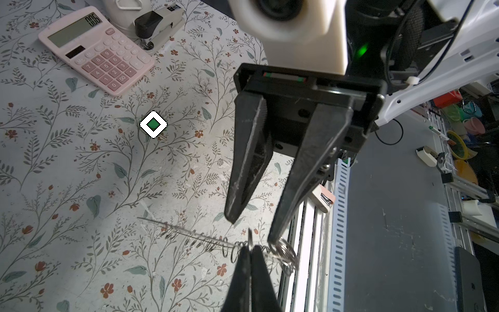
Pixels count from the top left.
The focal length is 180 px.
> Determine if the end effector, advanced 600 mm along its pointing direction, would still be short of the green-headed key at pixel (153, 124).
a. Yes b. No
b. No
